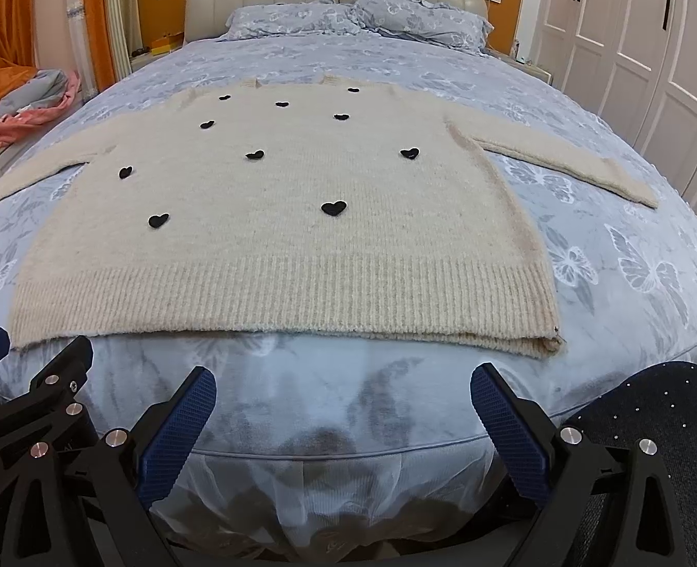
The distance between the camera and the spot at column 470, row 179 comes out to 297 mm.
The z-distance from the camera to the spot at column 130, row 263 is 209 mm.
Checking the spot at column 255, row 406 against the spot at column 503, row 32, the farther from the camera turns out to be the spot at column 503, row 32.
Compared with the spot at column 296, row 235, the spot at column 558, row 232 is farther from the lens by 44 mm.
